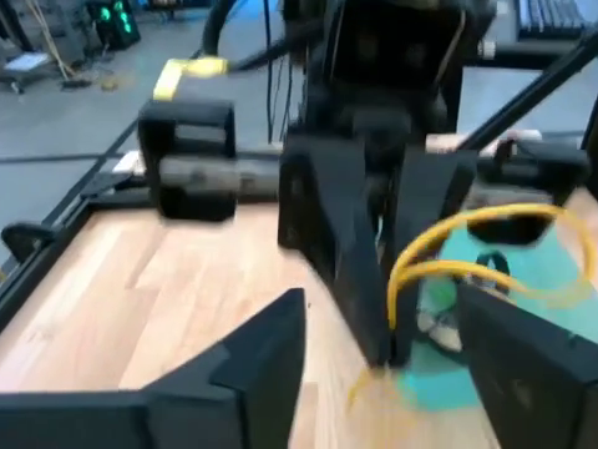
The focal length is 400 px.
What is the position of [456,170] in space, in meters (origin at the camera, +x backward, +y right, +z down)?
(-0.147, 0.059, -0.020)

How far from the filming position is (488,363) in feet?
0.27

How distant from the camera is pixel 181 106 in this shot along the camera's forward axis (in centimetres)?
15.9

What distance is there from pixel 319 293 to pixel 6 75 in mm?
4400

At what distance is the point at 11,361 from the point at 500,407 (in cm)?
49.0

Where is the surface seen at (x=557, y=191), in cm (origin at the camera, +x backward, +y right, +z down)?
(-17.0, 11.6, -1.5)

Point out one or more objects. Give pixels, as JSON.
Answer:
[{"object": "band", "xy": [479, 215]}]

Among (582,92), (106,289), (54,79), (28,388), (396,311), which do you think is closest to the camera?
(396,311)

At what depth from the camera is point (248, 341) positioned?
2.95 inches

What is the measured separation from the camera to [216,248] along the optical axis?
20.76 inches

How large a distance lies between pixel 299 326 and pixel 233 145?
0.10 m

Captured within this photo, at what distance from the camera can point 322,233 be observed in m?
0.16

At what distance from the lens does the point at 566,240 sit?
1.494 feet

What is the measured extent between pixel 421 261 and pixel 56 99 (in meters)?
4.16

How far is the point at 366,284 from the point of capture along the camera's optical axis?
125 millimetres

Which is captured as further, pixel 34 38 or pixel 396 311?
pixel 34 38

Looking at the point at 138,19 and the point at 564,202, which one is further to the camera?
the point at 138,19

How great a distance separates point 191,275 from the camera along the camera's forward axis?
19.51 inches
